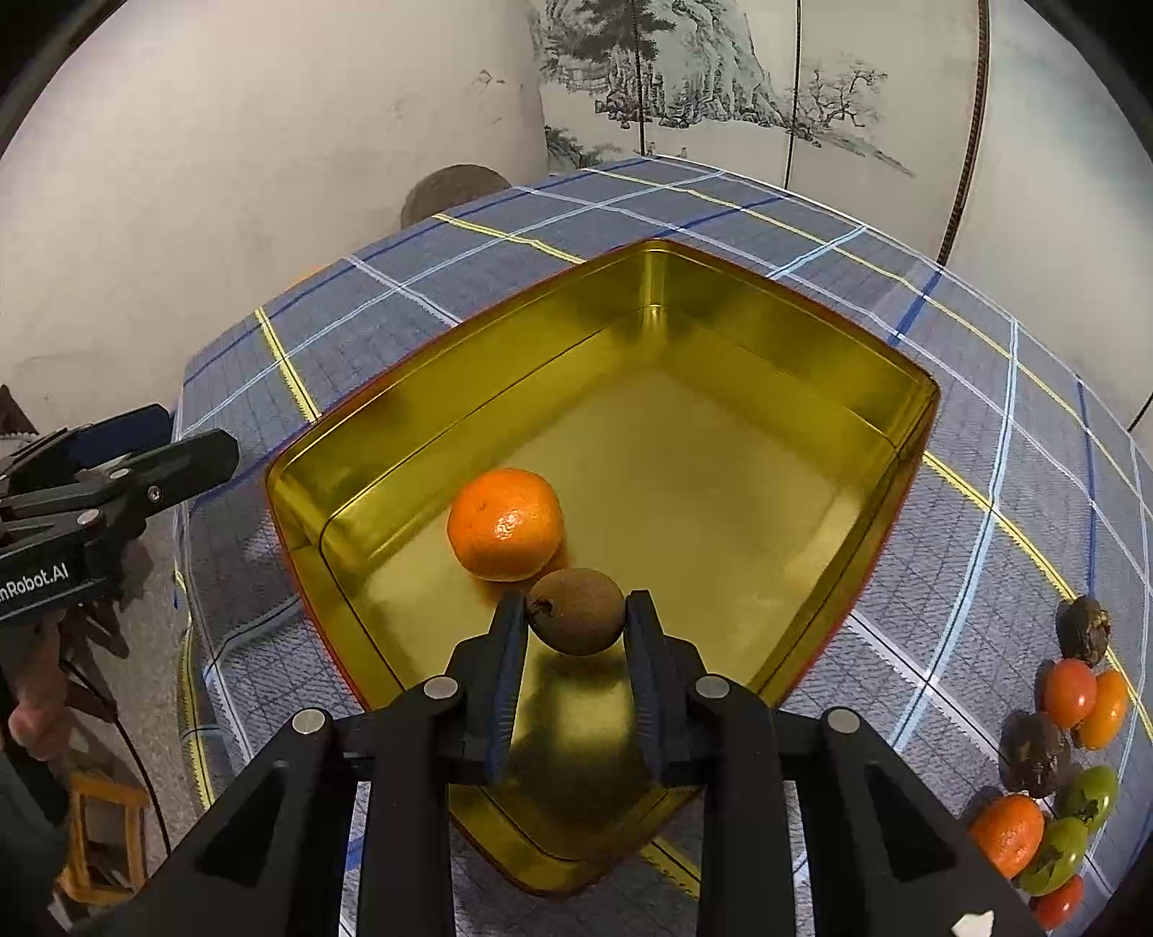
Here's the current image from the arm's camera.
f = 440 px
The gold tin tray @ (726, 440) from the brown fruit @ (574, 606), distance? In inches, please. Roughly is fine. Just the number.
Answer: 5
Edge to edge, how wide is the brown fruit @ (574, 606)? In inches, please. Roughly is fine. Just the number.
Answer: 1
From the camera's point of view, which is nearer: the brown fruit @ (574, 606) or the gold tin tray @ (726, 440)?
Answer: brown fruit
